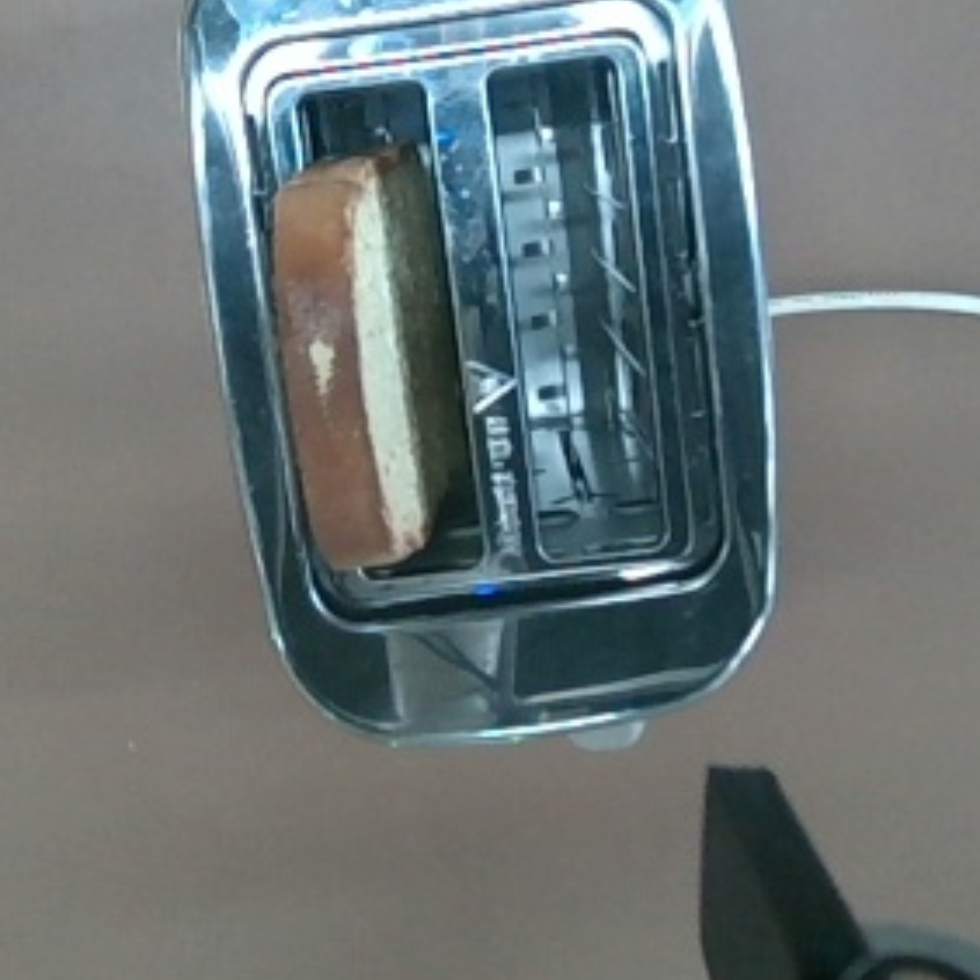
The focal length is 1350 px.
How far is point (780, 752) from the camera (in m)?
0.58
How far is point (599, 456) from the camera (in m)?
0.39
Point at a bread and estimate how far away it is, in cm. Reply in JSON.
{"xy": [359, 283], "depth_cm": 33.3}
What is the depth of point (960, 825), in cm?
58.5
